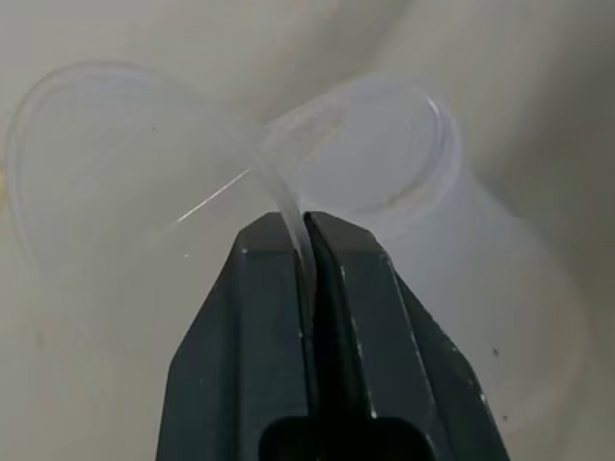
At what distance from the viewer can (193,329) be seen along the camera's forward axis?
0.07 metres

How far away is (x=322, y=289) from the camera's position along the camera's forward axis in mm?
77

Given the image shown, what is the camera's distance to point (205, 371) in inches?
2.54

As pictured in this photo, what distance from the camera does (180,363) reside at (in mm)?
66

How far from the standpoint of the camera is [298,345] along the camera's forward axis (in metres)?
0.07

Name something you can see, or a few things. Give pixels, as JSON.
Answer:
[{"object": "funnel", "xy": [145, 169]}]

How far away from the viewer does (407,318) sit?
0.232ft

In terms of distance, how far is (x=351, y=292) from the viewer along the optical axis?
72mm

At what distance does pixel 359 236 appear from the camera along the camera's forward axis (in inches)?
3.27
